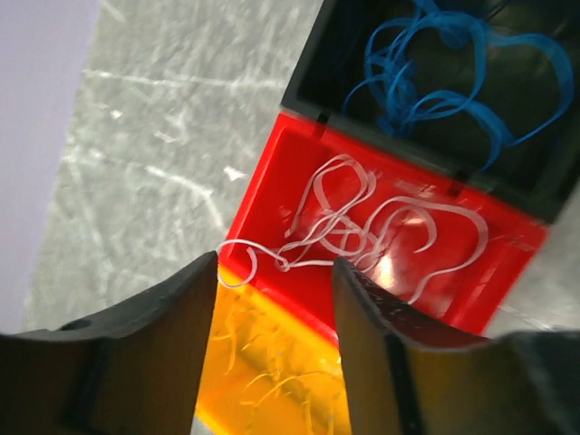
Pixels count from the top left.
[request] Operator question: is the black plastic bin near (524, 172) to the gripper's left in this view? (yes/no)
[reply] no
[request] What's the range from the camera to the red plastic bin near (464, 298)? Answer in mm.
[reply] 225 millimetres
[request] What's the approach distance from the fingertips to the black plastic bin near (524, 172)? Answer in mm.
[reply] 97 millimetres
